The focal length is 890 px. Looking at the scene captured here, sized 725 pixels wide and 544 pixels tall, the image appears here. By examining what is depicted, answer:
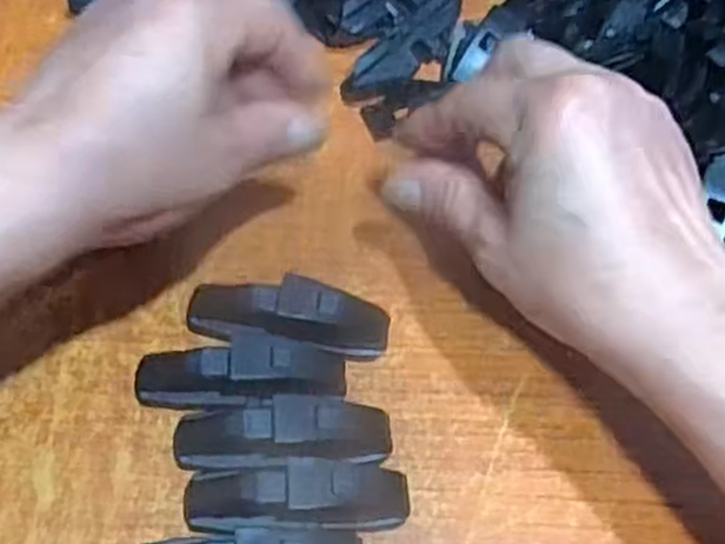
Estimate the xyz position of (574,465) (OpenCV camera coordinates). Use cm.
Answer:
(7.6, 7.0, 32.3)

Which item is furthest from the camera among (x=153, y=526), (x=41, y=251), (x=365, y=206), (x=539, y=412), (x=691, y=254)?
(x=365, y=206)

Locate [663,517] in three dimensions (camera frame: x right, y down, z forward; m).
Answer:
(0.105, 0.086, 0.315)

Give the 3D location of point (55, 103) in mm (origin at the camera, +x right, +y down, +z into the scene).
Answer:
(-90, -50, 256)

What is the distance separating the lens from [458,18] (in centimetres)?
42.2

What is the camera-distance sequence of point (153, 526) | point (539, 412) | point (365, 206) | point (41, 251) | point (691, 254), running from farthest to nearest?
1. point (365, 206)
2. point (539, 412)
3. point (153, 526)
4. point (691, 254)
5. point (41, 251)

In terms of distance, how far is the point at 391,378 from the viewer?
0.334 metres

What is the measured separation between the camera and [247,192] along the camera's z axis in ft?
1.225

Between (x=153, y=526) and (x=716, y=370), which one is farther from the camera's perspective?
(x=153, y=526)

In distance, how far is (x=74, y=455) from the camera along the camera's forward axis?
12.01 inches

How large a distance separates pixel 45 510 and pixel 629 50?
0.295m

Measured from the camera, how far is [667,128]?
29.2 cm

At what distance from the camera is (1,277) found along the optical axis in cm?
23.8

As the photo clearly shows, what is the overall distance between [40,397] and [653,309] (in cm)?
21.1

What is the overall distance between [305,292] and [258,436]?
0.187ft

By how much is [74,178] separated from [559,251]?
5.64 inches

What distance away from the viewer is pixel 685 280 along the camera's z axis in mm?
262

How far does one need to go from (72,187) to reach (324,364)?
0.380ft

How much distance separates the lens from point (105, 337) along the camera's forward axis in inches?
12.98

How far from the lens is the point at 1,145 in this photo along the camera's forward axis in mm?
247

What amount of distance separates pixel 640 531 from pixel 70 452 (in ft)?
0.663

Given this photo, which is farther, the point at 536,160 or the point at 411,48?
the point at 411,48

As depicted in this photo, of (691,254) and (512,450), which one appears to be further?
(512,450)
